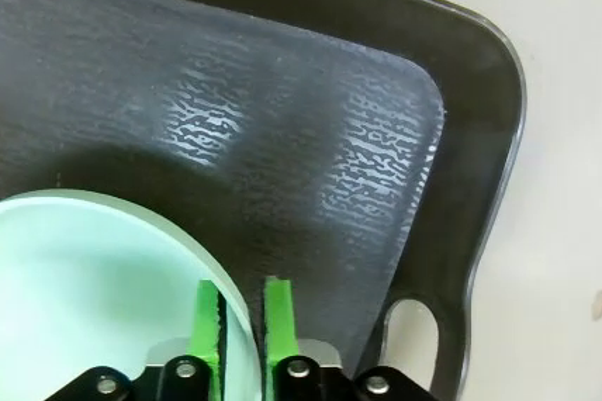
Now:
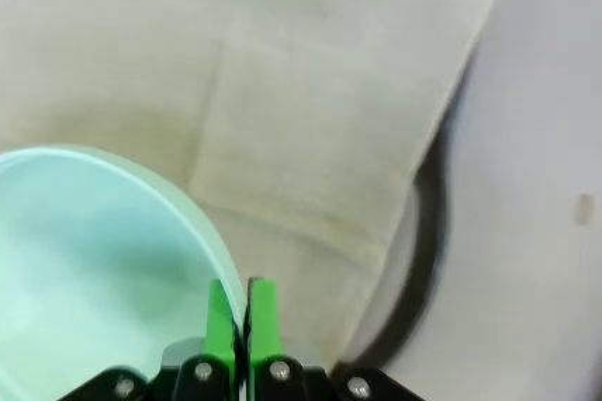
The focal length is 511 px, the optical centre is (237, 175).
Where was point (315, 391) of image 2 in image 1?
on the gripper
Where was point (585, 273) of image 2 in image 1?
[599, 360]
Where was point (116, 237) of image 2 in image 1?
hidden
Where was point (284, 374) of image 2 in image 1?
on the gripper
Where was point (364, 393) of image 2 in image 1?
on the gripper
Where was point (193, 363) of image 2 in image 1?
on the gripper
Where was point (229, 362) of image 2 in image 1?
on the gripper
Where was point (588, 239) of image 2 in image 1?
out of view
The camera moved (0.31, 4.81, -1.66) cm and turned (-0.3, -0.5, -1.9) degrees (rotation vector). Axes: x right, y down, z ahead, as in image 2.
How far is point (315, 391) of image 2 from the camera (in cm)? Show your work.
In image 1: it moves with the camera, so can't triangulate
Estimated depth ~ 10.3 cm
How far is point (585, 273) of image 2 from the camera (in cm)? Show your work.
In image 1: (599, 360)
Lens distortion: too large to triangulate
Estimated depth ~ 21.4 cm
